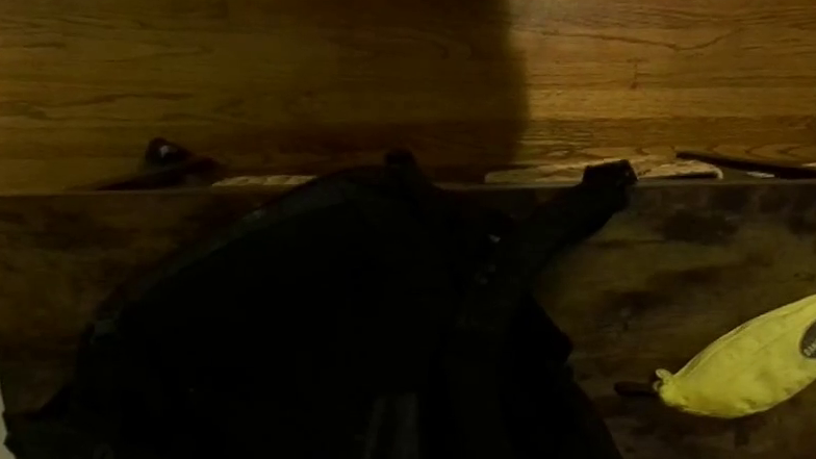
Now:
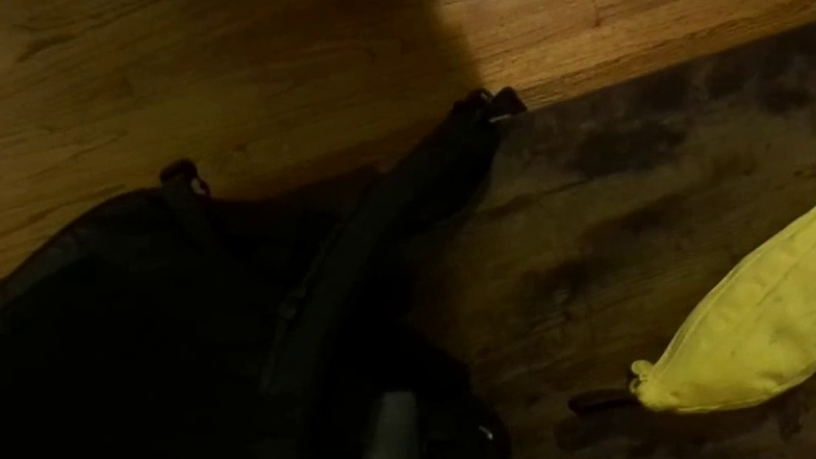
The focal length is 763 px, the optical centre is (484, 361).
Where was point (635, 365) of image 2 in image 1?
[659, 372]
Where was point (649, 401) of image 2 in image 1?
[667, 398]
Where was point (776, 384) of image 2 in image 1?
[750, 408]
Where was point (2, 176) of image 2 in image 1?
[84, 53]
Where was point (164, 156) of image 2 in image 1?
[239, 81]
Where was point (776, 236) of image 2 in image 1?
[774, 312]
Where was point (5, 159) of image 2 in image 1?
[91, 39]
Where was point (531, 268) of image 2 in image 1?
[612, 288]
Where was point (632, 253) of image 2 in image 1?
[679, 297]
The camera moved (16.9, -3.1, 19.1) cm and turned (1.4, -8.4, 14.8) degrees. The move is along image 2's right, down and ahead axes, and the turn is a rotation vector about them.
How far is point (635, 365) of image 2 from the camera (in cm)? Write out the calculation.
Match in image 1: (659, 372)
Lens distortion: small
Corrected for the turn = (659, 372) rotated by (-1.4, 8.4, -14.8) degrees = (780, 329)
Shift in x = 780 − 635 = 145 px
Pixels from centre = 780 − 484 = 296 px
Depth = (focal length × move right − pixels from centre × move ahead) / shift = (763 × 16.9 − 296 × 19.1) / 145 = (12894.7 − 5653.6) / 145 = 7241.1 / 145 = 49.9 cm
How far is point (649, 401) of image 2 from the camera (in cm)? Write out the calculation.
Match in image 1: (667, 398)
Lens distortion: small
Corrected for the turn = (667, 398) rotated by (-1.4, 8.4, -14.8) degrees = (796, 354)
Shift in x = 796 − 649 = 147 px
Pixels from centre = 796 − 484 = 312 px
Depth = (focal length × move right − pixels from centre × move ahead) / shift = (763 × 16.9 − 312 × 19.1) / 147 = (12894.7 − 5959.2) / 147 = 6935.5 / 147 = 47.2 cm
